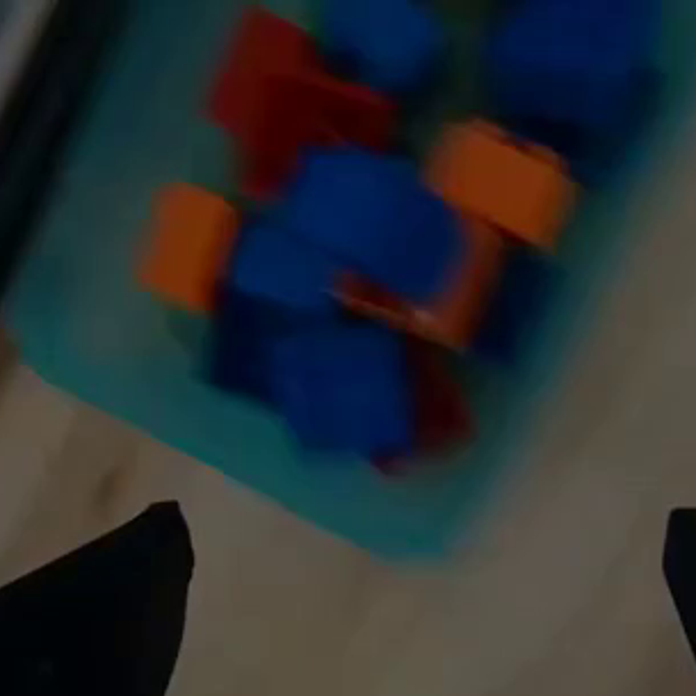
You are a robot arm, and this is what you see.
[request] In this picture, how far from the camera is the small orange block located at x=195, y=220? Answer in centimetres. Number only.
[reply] 20.6
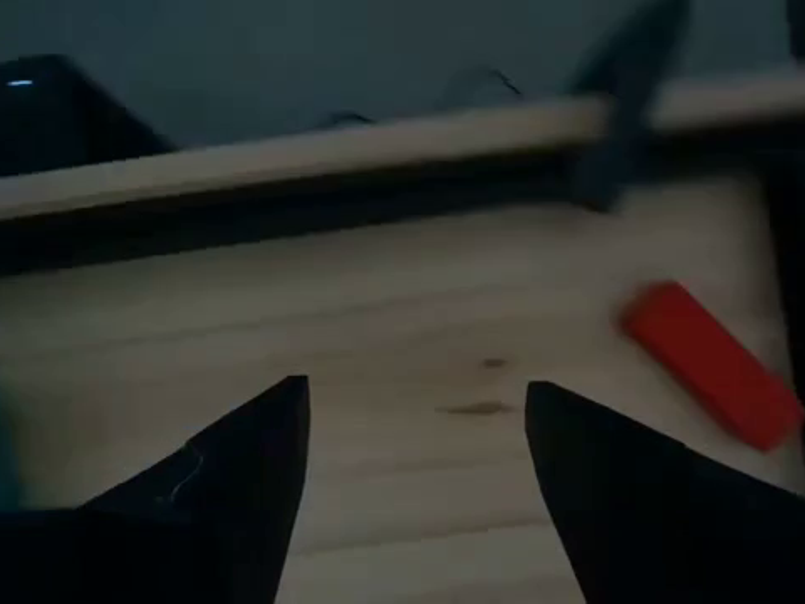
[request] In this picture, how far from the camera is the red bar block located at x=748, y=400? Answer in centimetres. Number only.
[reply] 21.4
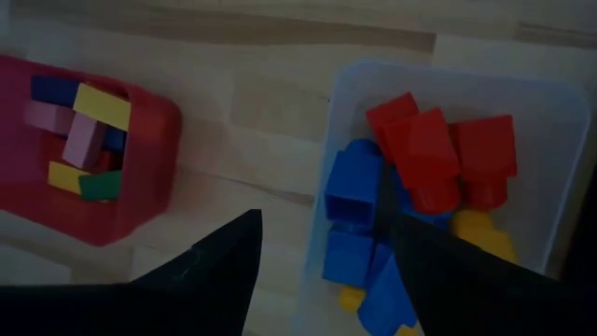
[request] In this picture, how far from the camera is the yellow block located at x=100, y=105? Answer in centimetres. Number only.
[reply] 24.6
